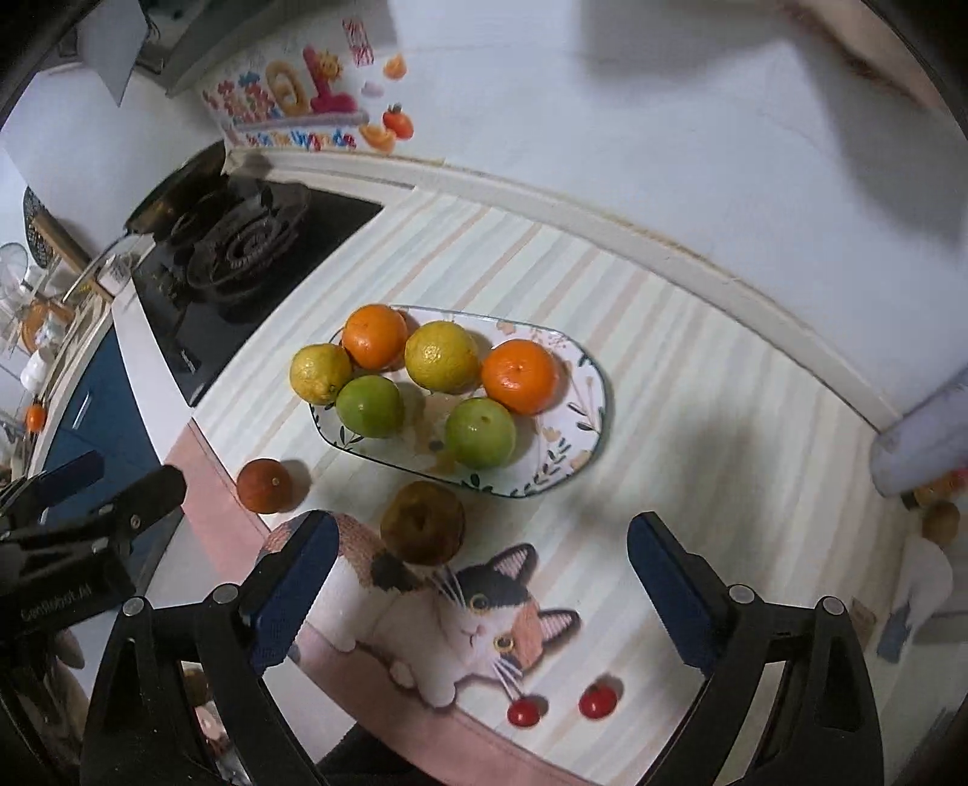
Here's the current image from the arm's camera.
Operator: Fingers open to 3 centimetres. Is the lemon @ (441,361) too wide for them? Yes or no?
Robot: yes
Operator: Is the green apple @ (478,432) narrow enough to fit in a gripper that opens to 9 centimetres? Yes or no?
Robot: yes
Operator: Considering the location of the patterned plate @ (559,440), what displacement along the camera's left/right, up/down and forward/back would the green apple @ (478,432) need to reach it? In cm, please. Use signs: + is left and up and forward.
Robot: [-6.8, -0.9, 4.6]
